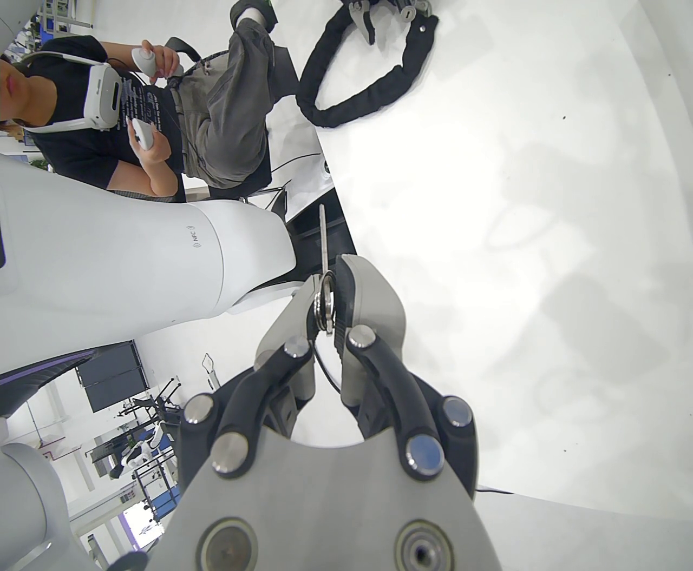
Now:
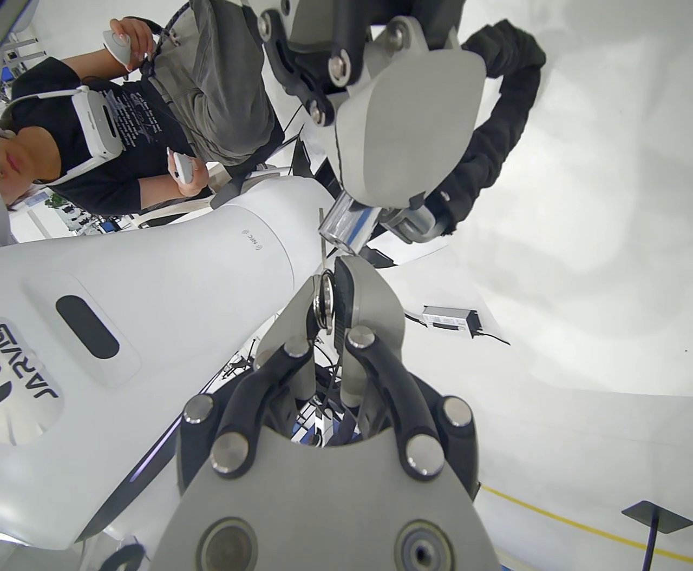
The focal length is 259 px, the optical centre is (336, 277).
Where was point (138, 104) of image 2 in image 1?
[151, 102]
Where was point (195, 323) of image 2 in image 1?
[93, 284]
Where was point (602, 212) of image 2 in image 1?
[495, 296]
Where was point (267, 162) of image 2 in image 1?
[249, 199]
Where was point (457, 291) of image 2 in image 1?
hidden
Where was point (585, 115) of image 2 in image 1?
[489, 213]
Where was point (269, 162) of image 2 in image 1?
[251, 200]
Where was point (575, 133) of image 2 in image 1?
[480, 225]
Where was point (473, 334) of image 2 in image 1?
hidden
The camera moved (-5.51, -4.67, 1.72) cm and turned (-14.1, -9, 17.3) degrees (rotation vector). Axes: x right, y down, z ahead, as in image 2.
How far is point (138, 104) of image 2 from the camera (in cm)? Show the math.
Match in image 1: (151, 102)
Lens distortion: too large to triangulate
Depth ≈ 67.8 cm
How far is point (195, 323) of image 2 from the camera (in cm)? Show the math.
Match in image 1: (93, 284)
Lens distortion: too large to triangulate
Depth ≈ 30.3 cm
